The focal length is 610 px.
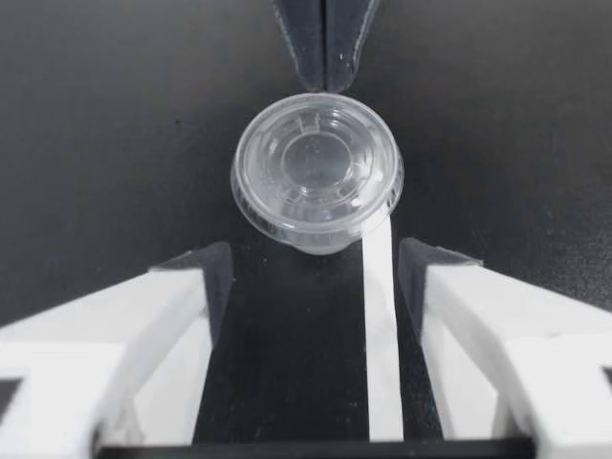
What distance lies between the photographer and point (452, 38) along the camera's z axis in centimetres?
21.5

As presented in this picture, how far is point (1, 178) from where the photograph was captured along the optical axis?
0.649ft

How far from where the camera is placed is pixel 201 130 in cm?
20.3

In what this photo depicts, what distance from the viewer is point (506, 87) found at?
206mm

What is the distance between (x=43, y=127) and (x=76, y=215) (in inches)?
1.48

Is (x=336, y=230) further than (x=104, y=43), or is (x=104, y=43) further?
(x=104, y=43)

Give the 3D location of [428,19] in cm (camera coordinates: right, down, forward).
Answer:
(3.7, -7.5, 22.0)

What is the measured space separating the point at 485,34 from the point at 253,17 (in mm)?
83

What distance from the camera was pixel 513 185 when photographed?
0.19m

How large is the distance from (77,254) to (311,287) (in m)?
0.07

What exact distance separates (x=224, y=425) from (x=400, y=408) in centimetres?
4.7

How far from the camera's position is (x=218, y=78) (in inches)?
8.34

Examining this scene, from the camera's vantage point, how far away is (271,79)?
21.1cm

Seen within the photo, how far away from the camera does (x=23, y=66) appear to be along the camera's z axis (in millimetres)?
218

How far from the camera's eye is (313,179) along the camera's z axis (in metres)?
0.16

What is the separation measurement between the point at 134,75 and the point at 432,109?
104mm

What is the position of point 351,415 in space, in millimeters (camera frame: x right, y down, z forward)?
(7, 50, 162)

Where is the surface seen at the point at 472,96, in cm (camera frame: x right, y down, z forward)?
(5.0, -4.4, 20.5)

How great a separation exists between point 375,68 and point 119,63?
9.1 centimetres

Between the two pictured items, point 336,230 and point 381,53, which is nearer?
point 336,230
